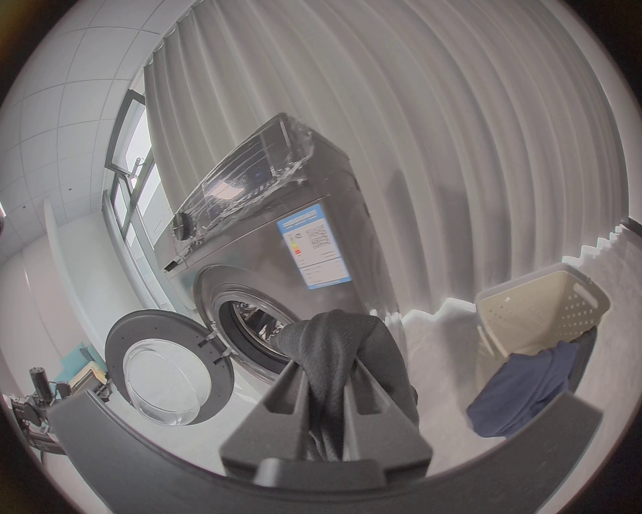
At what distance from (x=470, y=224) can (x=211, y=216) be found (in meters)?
0.854

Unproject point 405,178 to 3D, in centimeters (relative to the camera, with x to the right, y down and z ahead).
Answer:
(31.6, -29.5, 58.3)

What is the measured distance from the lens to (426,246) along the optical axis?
67.2 cm

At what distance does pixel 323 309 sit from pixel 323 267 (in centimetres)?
7.5

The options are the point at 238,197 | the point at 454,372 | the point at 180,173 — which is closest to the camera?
the point at 238,197

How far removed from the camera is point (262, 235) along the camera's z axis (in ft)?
0.798

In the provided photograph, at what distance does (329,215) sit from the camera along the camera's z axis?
0.206 m

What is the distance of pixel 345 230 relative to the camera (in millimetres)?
222

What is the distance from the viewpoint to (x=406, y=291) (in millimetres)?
850

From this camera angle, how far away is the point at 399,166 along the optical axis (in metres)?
0.575

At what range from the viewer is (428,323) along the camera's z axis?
769 millimetres

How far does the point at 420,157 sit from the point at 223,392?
1.168 meters

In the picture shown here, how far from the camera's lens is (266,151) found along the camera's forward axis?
18.8 centimetres

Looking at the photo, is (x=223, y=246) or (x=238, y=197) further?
(x=223, y=246)

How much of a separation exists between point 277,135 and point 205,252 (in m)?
0.259

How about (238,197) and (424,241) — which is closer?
(238,197)

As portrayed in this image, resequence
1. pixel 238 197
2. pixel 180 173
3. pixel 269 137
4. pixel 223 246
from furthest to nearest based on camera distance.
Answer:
pixel 180 173 > pixel 223 246 > pixel 238 197 > pixel 269 137

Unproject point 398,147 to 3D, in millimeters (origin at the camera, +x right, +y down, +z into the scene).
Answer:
(287, -407, 551)

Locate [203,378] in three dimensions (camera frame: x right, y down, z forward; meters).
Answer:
(-0.379, 0.393, 0.419)

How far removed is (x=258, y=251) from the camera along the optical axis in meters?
0.258

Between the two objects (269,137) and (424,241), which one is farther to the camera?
(424,241)

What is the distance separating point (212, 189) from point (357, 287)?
10.58 inches

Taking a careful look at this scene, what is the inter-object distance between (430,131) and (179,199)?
4.912 ft
